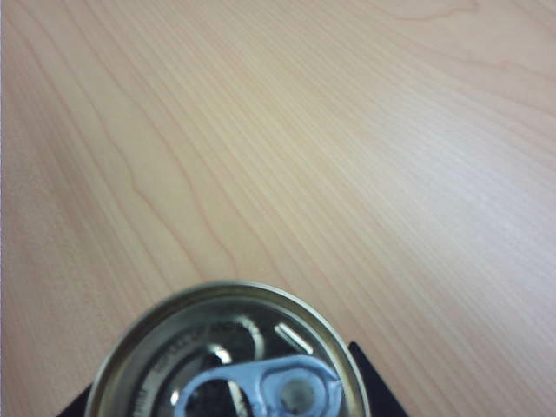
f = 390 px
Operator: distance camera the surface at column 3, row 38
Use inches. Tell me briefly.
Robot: About 11.8 inches from the camera.
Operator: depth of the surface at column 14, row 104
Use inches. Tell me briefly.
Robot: Approximately 10.5 inches.
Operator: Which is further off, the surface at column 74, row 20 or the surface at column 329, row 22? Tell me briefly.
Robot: The surface at column 74, row 20 is further away.
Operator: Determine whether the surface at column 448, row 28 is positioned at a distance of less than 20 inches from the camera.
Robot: yes
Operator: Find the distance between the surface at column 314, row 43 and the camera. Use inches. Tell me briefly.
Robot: That's 9.9 inches.
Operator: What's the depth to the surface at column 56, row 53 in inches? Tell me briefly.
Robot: 11.2 inches, roughly.
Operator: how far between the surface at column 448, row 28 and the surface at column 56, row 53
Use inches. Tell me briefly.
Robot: Around 10.5 inches.
